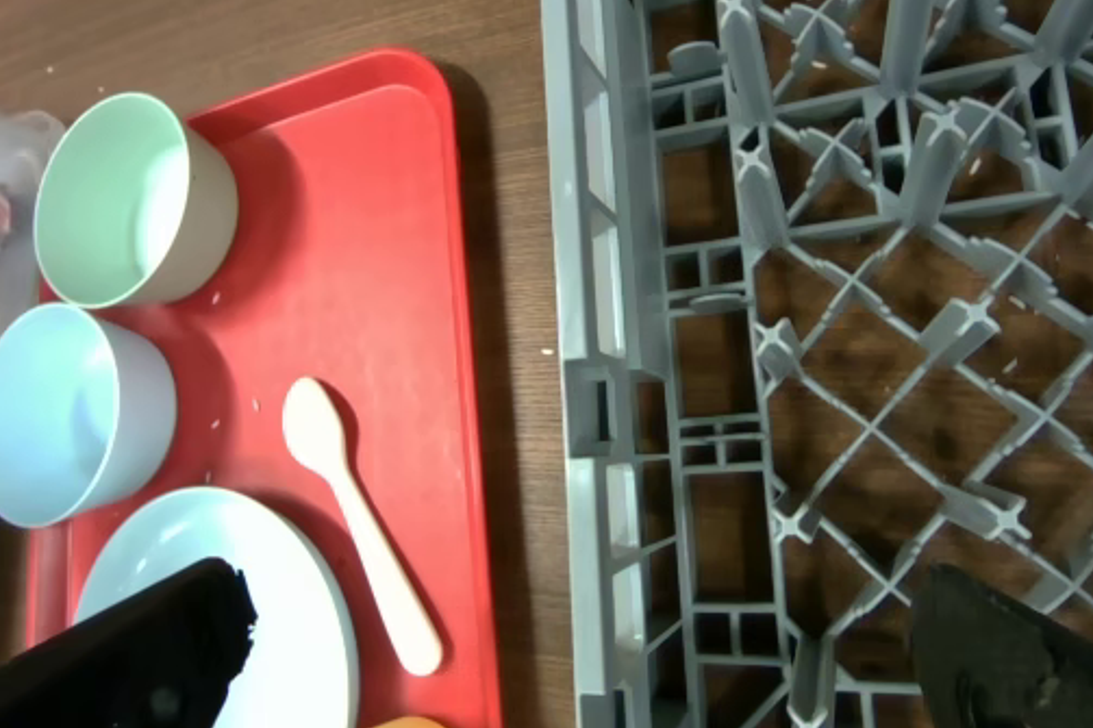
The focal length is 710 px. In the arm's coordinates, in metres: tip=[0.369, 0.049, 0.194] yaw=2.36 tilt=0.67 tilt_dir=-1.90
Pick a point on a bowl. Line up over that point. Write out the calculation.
Bowl: pixel (72, 416)
Where the gripper would land: (739, 503)
Gap right in the picture ~ -0.392 m
Gap up in the picture ~ 0.038 m
Picture right, in the arm's axes = (cos(yaw), sin(yaw)) = (cos(2.36), sin(2.36)) = (-0.710, 0.704)
Picture up, in the arm's axes = (-sin(yaw), cos(yaw)) = (-0.704, -0.710)
Move = gap right * picture right + gap up * picture up = -0.392 * (-0.710, 0.704) + 0.038 * (-0.704, -0.710) = (0.252, -0.303) m
Goal = tip + move = (0.369, 0.049) + (0.252, -0.303) = (0.621, -0.254) m
Distance to move = sqrt(0.252**2 + (-0.303)**2) = 0.394 m
Lined up before the move (within 0.02 m)? 0.394 >= 0.02, so no
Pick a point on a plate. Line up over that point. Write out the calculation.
Plate: pixel (294, 687)
Where the gripper would land: (739, 503)
Gap right in the picture ~ -0.212 m
Gap up in the picture ~ -0.093 m
Picture right, in the arm's axes = (cos(yaw), sin(yaw)) = (cos(2.36), sin(2.36)) = (-0.710, 0.704)
Picture up, in the arm's axes = (-sin(yaw), cos(yaw)) = (-0.704, -0.710)
Move = gap right * picture right + gap up * picture up = -0.212 * (-0.710, 0.704) + (-0.093) * (-0.704, -0.710) = (0.216, -0.083) m
Goal = tip + move = (0.369, 0.049) + (0.216, -0.083) = (0.585, -0.034) m
Distance to move = sqrt(0.216**2 + (-0.083)**2) = 0.231 m
Lined up before the move (within 0.02 m)? 0.231 >= 0.02, so no
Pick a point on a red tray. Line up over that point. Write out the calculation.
Red tray: pixel (333, 298)
Where the gripper would land: (739, 503)
Gap right in the picture ~ -0.205 m
Gap up in the picture ~ 0.098 m
Picture right, in the arm's axes = (cos(yaw), sin(yaw)) = (cos(2.36), sin(2.36)) = (-0.710, 0.704)
Picture up, in the arm's axes = (-sin(yaw), cos(yaw)) = (-0.704, -0.710)
Move = gap right * picture right + gap up * picture up = -0.205 * (-0.710, 0.704) + 0.098 * (-0.704, -0.710) = (0.077, -0.214) m
Goal = tip + move = (0.369, 0.049) + (0.077, -0.214) = (0.446, -0.165) m
Distance to move = sqrt(0.077**2 + (-0.214)**2) = 0.227 m
Lined up before the move (within 0.02 m)? 0.227 >= 0.02, so no
